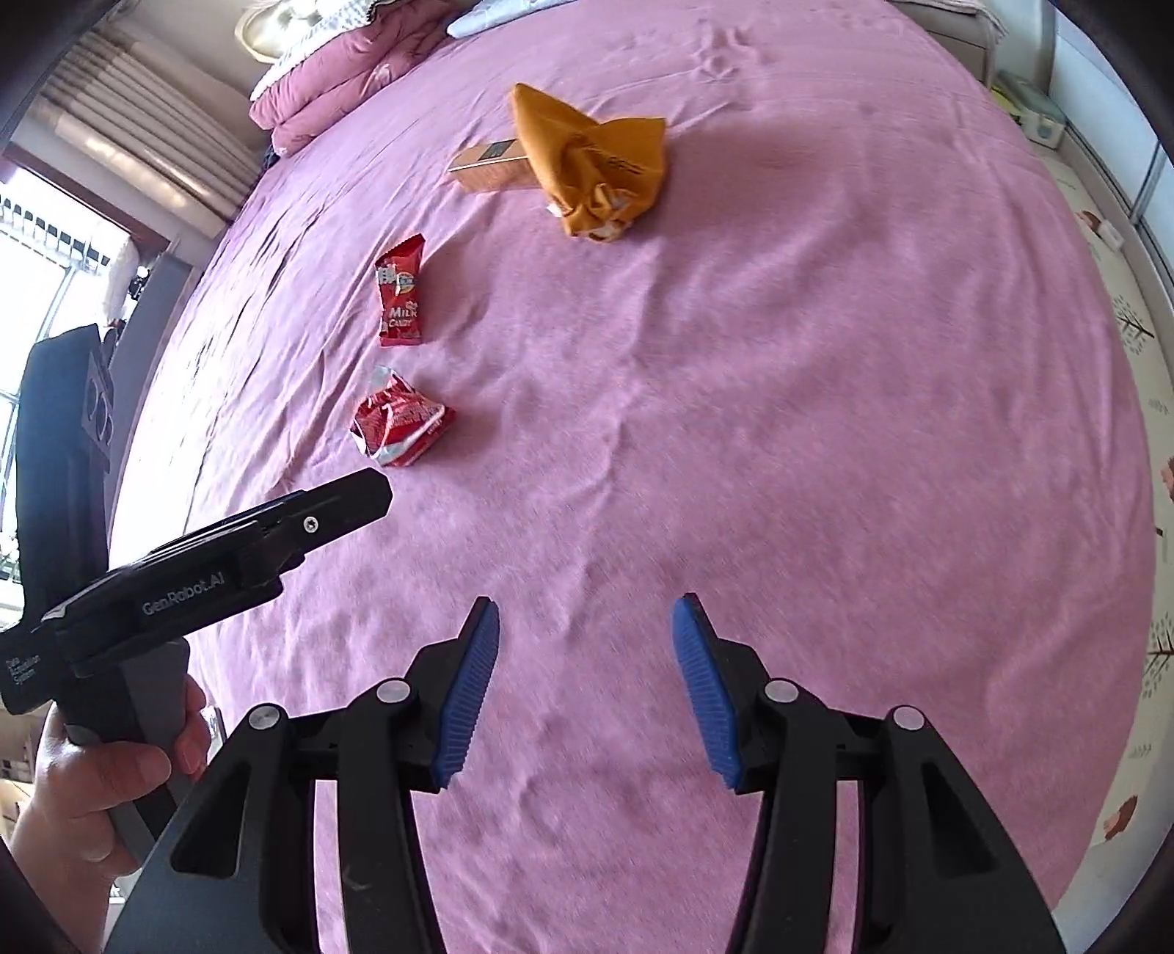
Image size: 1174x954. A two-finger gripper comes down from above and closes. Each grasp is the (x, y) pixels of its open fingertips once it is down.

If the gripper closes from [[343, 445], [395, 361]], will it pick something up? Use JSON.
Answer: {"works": false, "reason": "misses"}

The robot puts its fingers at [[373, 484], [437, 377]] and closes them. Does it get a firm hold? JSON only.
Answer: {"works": true}

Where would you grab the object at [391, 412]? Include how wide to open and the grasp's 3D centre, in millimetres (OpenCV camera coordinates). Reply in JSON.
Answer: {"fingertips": [[371, 474], [426, 379]], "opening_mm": 79, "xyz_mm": [-132, -46, 296]}

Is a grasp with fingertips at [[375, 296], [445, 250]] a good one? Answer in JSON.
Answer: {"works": true}

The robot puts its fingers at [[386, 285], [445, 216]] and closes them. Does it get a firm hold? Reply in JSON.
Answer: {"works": false, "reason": "slips"}

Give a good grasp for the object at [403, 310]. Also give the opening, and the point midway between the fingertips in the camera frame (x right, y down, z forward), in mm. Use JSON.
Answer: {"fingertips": [[376, 323], [440, 287]], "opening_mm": 73, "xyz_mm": [-148, -156, 330]}

